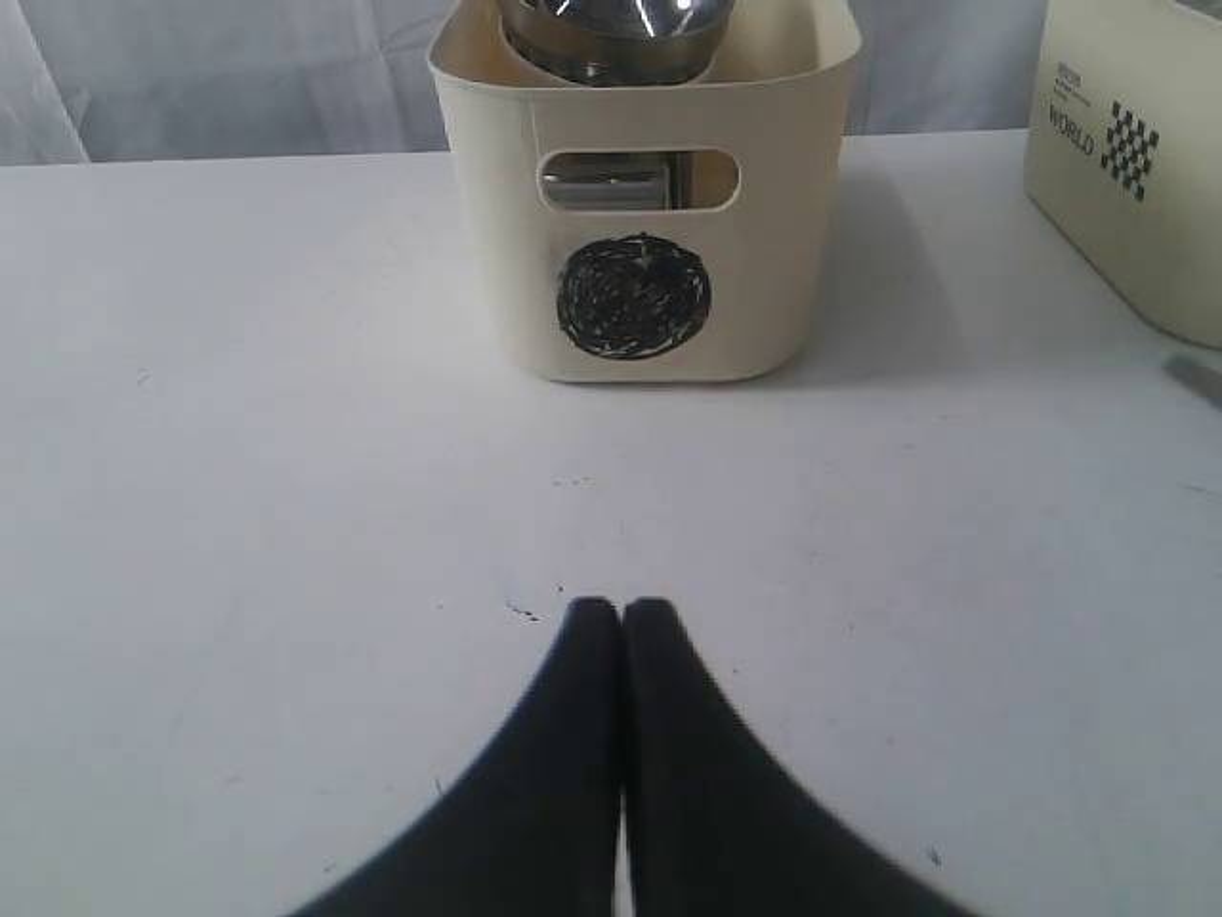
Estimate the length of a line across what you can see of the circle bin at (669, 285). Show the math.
Real size ≈ 15.7 cm
Edge pixels: (461, 191), (833, 191)
Size in pixels = 833 - 461 = 372 px
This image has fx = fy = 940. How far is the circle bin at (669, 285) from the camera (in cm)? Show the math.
Distance = focal length · real size / size in pixels = 940 · 15.7 / 372 = 39.7 cm
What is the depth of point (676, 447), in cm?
40.4
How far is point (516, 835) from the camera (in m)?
0.069
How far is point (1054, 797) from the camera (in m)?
0.266
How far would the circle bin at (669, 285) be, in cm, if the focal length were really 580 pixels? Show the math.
Distance = focal length · real size / size in pixels = 580 · 15.7 / 372 = 24.5 cm
